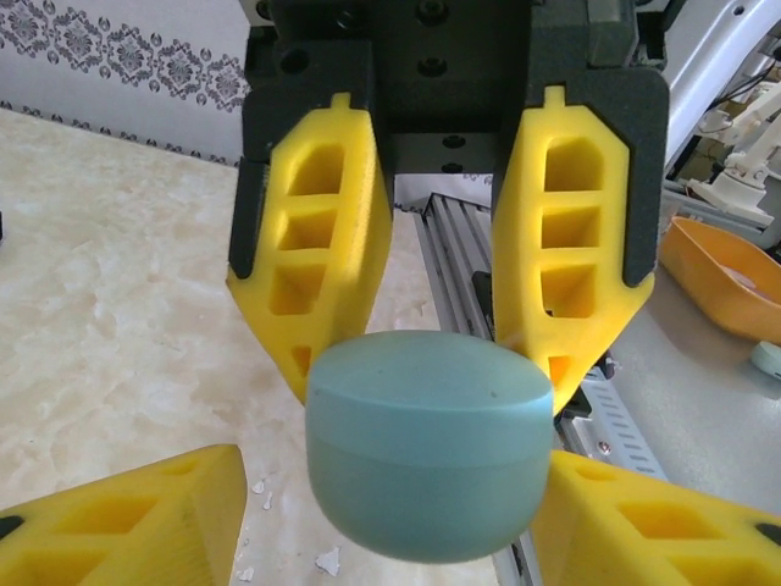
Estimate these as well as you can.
[INFO] the small glossy pale blue earbud span across: 3.6 cm
[INFO] the small glossy pale blue earbud z-depth: 6.2 cm
